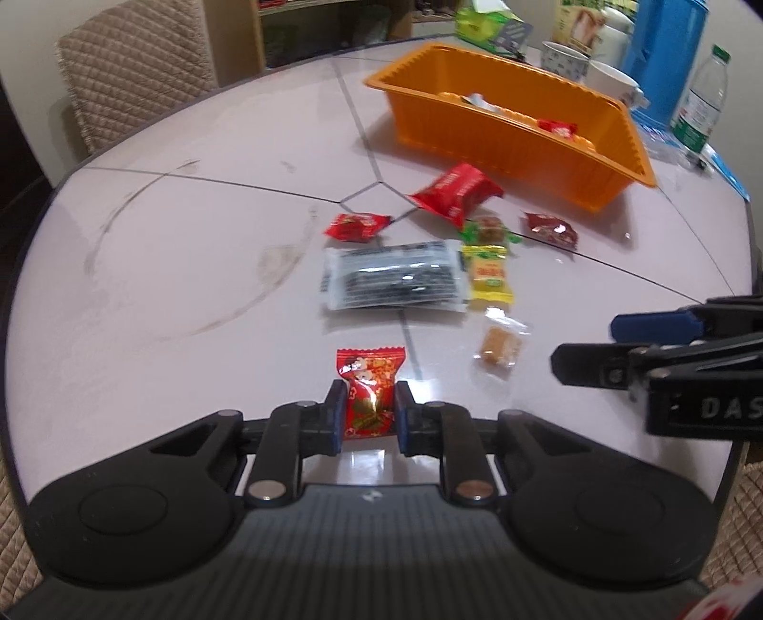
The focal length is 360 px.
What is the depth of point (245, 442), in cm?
9.0
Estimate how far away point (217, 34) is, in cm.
87.1
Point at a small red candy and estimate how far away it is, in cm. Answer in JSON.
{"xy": [549, 229], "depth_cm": 24.7}
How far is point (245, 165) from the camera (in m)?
0.31
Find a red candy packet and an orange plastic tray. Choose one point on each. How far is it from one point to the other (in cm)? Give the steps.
Red candy packet: pixel (369, 371), depth ≈ 15.6 cm
Orange plastic tray: pixel (480, 139), depth ≈ 28.4 cm
Difference in the image plane ≈ 20.1 cm
Depth difference = 28.4 - 15.6 = 12.8 cm
Distance = √(difference in the image plane² + depth difference²) = √(20.1² + 12.8²) = 23.8 cm
